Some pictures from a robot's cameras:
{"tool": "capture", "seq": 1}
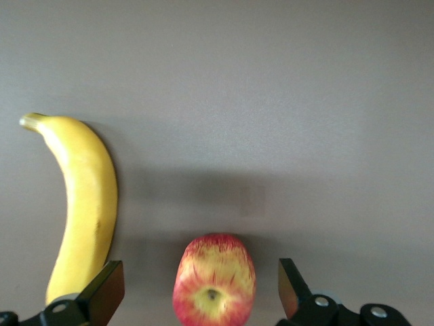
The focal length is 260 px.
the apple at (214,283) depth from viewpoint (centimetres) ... 19.5
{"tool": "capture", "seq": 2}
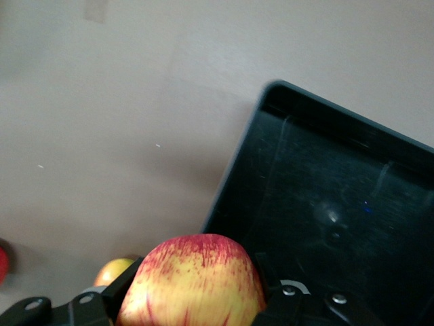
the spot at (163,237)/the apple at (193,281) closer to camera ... apple at (193,281)
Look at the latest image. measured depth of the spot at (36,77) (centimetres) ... 29.6
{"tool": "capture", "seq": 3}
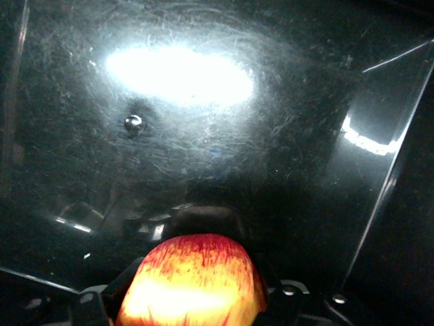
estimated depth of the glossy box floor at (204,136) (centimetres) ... 15.2
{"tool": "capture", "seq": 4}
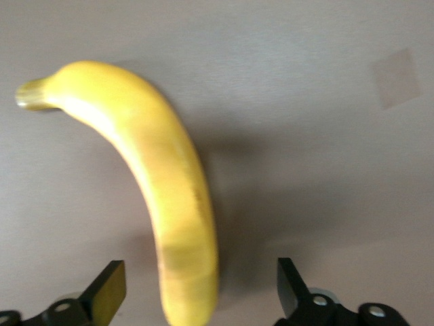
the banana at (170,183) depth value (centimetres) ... 14.3
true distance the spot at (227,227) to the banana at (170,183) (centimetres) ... 6.1
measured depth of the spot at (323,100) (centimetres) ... 16.1
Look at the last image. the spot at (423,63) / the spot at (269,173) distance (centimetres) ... 11.0
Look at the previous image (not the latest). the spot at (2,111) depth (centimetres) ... 15.1
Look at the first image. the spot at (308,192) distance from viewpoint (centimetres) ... 24.3
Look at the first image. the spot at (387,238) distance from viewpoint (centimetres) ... 24.1
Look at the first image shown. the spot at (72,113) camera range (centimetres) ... 25.3
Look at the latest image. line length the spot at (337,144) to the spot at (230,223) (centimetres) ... 8.7
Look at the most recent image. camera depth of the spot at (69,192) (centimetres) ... 18.3
